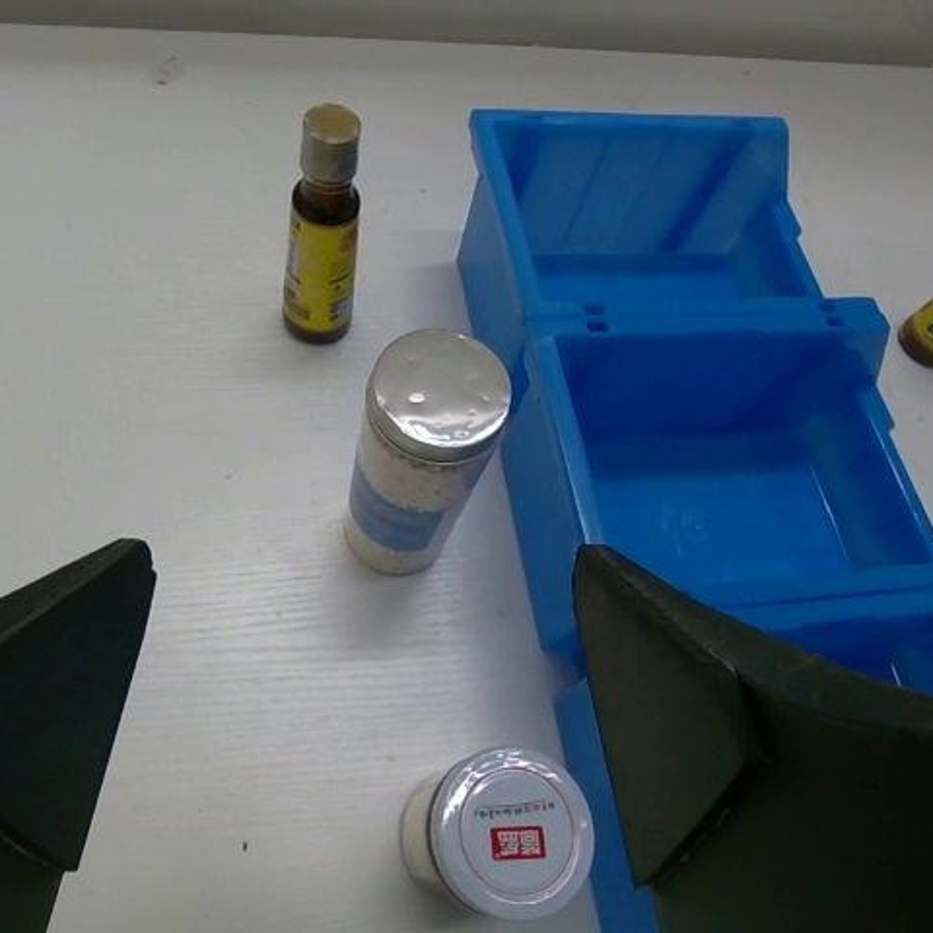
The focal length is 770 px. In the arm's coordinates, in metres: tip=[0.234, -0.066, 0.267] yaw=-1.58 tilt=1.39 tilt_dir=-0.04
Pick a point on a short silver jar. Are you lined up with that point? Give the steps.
Short silver jar: pixel (436, 389)
Going straight down, the gripper lands at: (294, 757)
Error right in the image ~ 0.042 m
Error up in the image ~ 0.116 m
Image right, in the arm's axes = (cos(yaw), sin(yaw)) = (cos(-1.58), sin(-1.58)) = (-0.009, -1.000)
Image up, in the arm's axes = (-sin(yaw), cos(yaw)) = (1.000, -0.009)
Move = error right * image right + error up * image up = 0.042 * (-0.009, -1.000) + 0.116 * (1.000, -0.009) = (0.116, -0.043) m
Goal = tip + move = (0.234, -0.066) + (0.116, -0.043) = (0.350, -0.109) m
Distance to move = sqrt(0.116**2 + (-0.043)**2) = 0.124 m
Lined up (within 0.02 m)? 0.124 >= 0.02, so no
